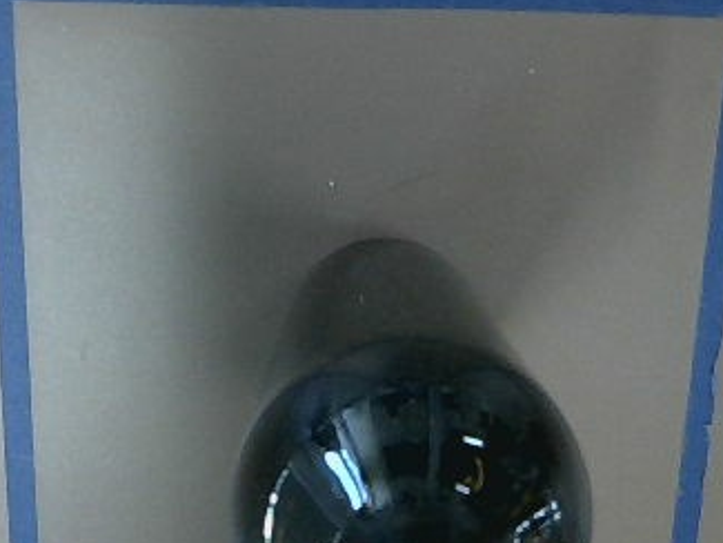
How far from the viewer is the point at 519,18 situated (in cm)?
33.2

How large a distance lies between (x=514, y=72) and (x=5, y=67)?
0.165 m

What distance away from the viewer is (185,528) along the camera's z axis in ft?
1.224

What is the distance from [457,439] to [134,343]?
0.185 meters

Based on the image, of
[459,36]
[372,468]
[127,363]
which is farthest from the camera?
[127,363]

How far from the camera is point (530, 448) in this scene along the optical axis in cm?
20.3

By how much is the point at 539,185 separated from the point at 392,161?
50mm

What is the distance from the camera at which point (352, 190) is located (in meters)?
0.344

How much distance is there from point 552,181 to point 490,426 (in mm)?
163

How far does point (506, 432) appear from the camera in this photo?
202mm

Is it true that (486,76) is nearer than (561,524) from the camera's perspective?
No

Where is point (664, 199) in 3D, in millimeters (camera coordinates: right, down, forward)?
(103, -25, 350)

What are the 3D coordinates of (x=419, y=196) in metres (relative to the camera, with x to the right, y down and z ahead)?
(0.019, -0.025, 0.346)

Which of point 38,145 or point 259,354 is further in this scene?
point 259,354

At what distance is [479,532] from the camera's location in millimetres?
180

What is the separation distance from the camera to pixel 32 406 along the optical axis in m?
0.358

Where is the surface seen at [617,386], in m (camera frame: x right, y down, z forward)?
(0.091, 0.041, 0.367)

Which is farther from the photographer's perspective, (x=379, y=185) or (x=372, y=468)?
(x=379, y=185)

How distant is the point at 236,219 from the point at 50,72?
0.250 feet

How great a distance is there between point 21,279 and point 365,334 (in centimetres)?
16.8

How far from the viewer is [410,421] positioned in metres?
0.198

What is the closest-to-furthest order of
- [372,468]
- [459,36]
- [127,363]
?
[372,468] → [459,36] → [127,363]

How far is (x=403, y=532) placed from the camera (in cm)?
17.5
